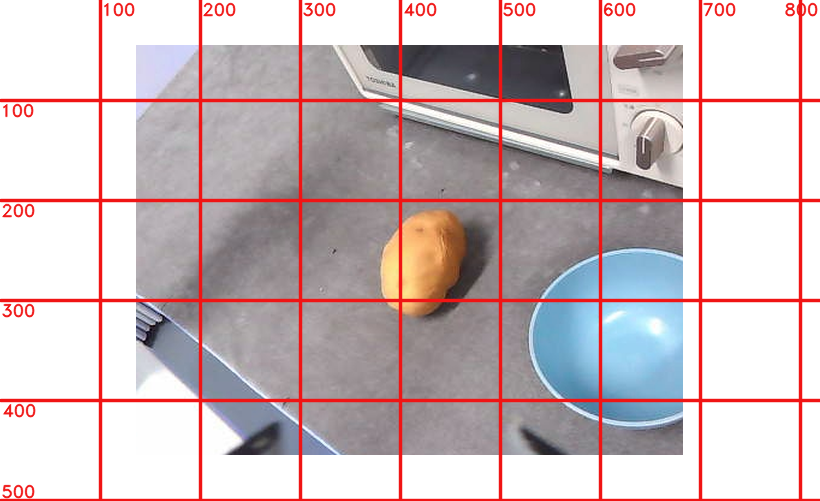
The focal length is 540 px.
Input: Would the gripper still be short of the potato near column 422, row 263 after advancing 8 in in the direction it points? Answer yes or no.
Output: Yes.
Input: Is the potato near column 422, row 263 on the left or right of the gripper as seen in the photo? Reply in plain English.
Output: From what I can see, right.
